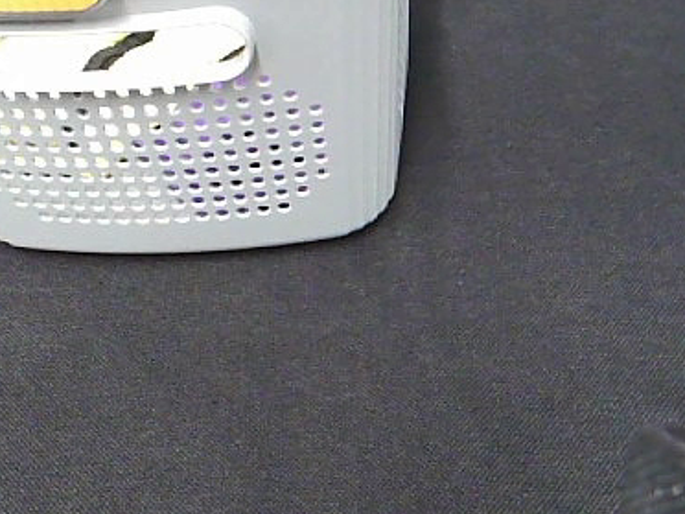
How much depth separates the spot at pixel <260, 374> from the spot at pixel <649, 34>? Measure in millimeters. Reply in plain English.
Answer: How much farther the spot at pixel <649, 34> is than the spot at pixel <260, 374> from the camera: 131 millimeters.
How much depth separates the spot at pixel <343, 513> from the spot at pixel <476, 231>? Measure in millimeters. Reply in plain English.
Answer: How much farther the spot at pixel <476, 231> is than the spot at pixel <343, 513> from the camera: 88 millimeters.
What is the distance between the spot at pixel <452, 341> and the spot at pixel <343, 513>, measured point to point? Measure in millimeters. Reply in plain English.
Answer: Measured in 3D, the distance from the spot at pixel <452, 341> to the spot at pixel <343, 513> is 94 millimeters.
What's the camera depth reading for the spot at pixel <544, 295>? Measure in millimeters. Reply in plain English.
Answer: The scene depth at the spot at pixel <544, 295> is 427 millimeters.
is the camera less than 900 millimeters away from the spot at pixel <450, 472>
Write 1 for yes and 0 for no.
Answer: 1
